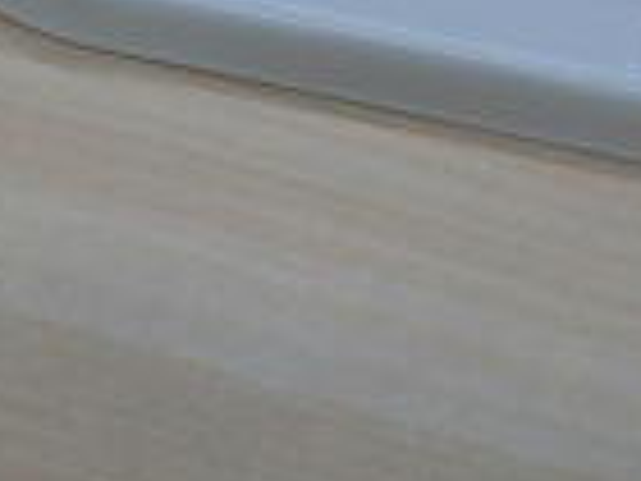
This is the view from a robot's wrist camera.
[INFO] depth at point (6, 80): 5 inches
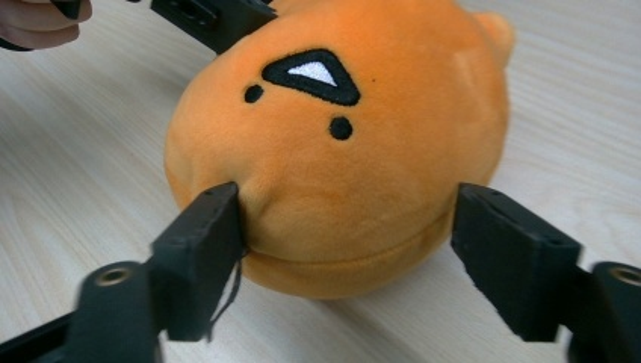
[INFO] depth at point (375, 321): 6 inches
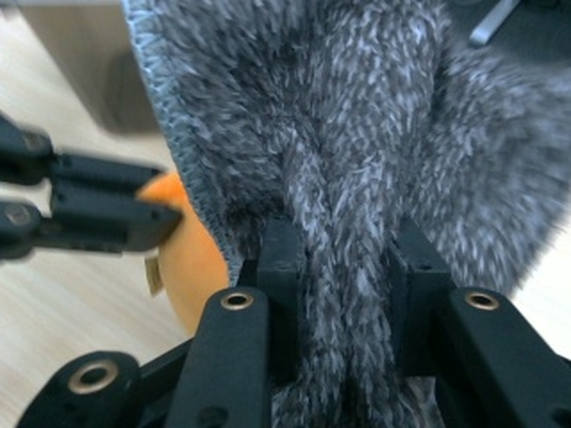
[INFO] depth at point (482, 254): 4 inches
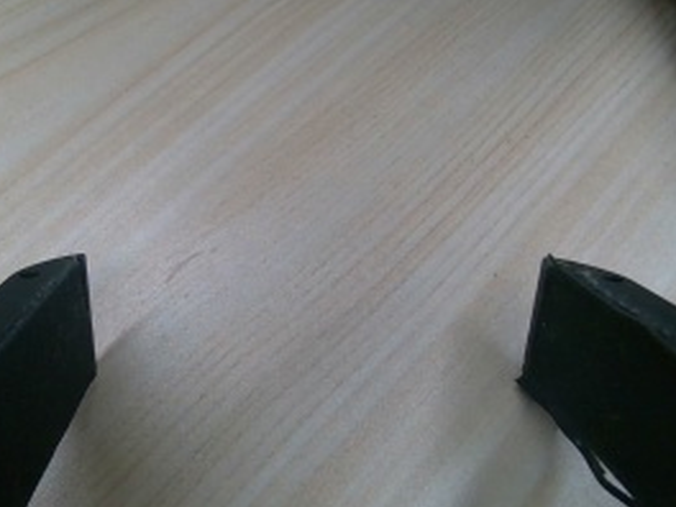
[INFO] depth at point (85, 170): 5 inches
